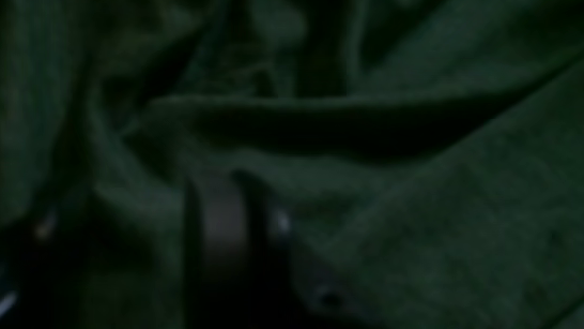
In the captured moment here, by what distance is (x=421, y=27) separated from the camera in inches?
7.85

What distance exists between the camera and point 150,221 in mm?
142

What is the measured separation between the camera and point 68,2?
0.165m

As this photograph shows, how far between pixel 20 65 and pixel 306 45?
0.273 ft

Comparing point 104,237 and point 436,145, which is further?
point 436,145

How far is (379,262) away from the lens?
0.569 ft

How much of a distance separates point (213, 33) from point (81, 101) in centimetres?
4.3

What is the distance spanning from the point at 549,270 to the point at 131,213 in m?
0.122

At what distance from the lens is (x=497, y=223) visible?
187 millimetres

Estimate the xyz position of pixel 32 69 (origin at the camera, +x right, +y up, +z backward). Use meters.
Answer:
(-0.072, 0.027, -0.154)

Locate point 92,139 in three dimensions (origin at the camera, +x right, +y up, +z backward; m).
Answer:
(-0.053, 0.007, -0.151)

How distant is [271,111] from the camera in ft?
0.552

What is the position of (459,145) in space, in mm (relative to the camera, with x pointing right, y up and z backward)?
(47, 5, -191)

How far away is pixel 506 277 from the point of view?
181 millimetres

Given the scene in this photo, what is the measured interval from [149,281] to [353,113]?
0.078m

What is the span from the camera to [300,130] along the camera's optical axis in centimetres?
17.4

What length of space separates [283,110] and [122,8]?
5.5cm

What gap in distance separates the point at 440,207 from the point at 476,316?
1.27 inches

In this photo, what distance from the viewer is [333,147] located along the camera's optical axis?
17.9cm

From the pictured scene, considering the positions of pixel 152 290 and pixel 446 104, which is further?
pixel 446 104
